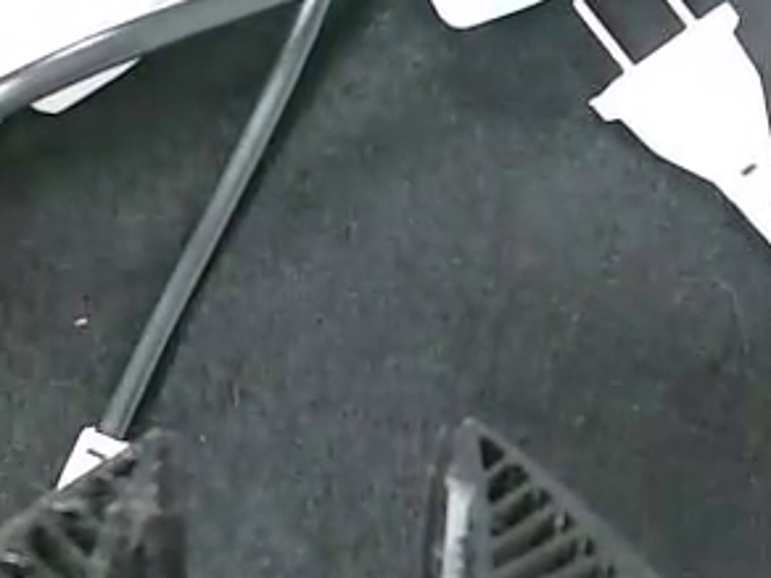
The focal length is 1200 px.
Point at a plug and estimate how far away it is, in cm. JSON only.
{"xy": [690, 98], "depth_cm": 18.7}
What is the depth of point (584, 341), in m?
0.197
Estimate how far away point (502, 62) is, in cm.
19.8
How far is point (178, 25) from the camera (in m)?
0.169
